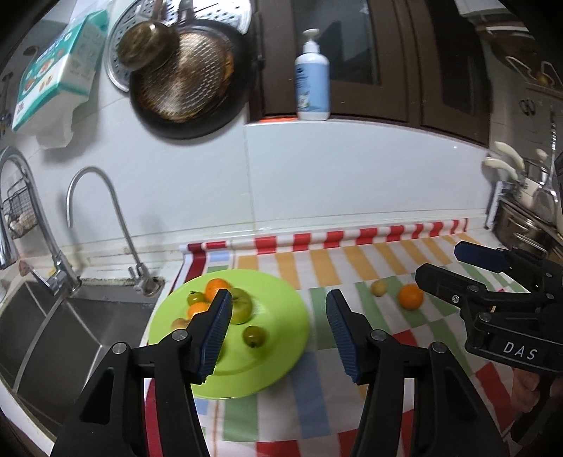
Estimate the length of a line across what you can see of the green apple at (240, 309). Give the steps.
Real size ≈ 4.6 cm
Edges: (240, 289), (241, 324)
Size in the image = √((241 - 240)² + (324 - 289)²) = 35 px
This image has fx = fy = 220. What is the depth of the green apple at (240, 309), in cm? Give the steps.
Depth = focal length × real size / size in the image = 220 × 4.6 / 35 = 28.9 cm
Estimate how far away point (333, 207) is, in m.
0.420
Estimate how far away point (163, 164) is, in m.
0.345
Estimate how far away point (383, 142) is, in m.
0.356
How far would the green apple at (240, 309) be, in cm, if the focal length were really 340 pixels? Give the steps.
Depth = focal length × real size / size in the image = 340 × 4.6 / 35 = 44.7 cm
